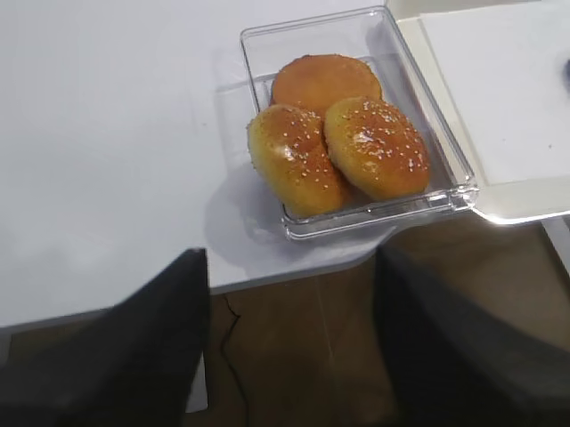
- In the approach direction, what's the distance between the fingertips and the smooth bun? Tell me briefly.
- About 10.7 inches, forward only.
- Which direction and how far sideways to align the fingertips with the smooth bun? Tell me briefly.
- About 1.4 inches right, I think.
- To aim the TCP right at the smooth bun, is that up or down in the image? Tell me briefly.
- Nudge it up.
